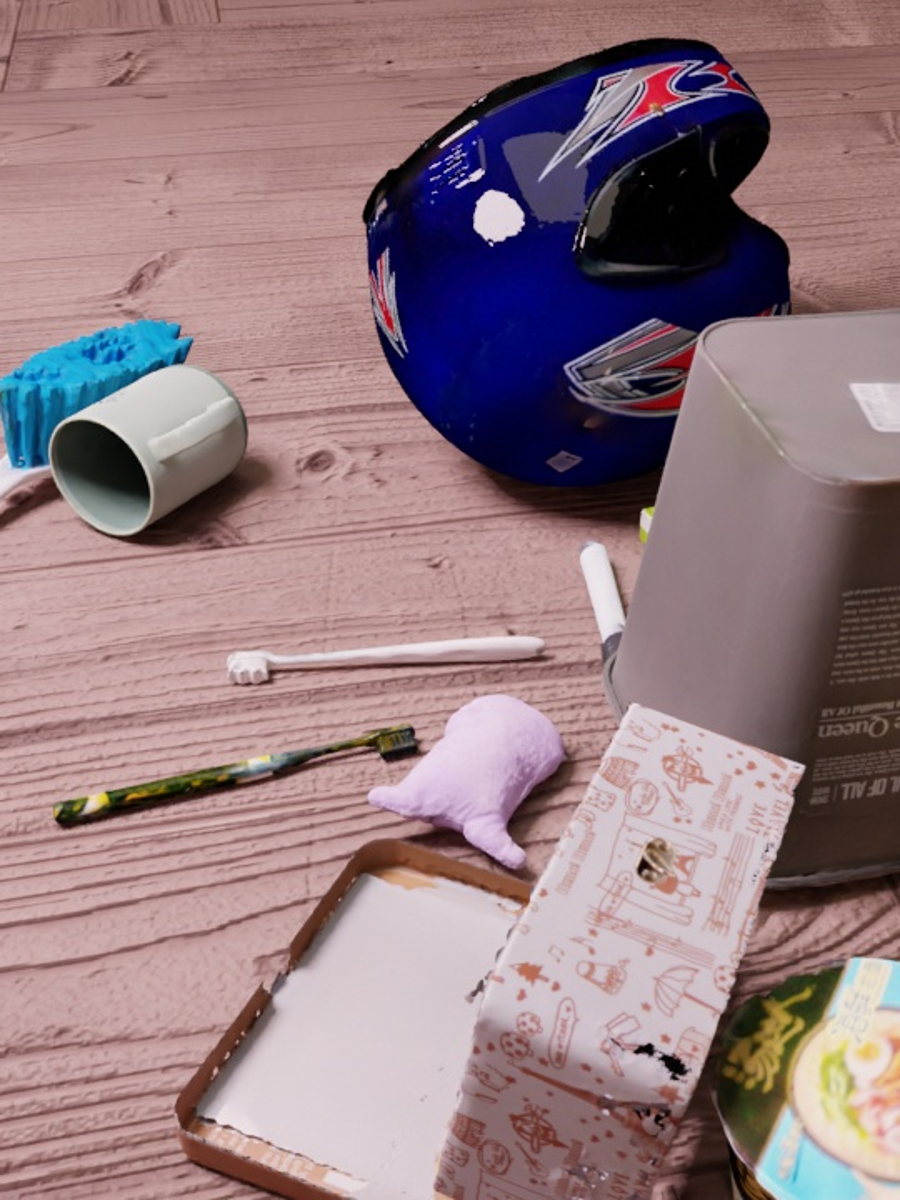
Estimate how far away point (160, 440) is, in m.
0.94
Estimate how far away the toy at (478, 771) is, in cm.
77.5
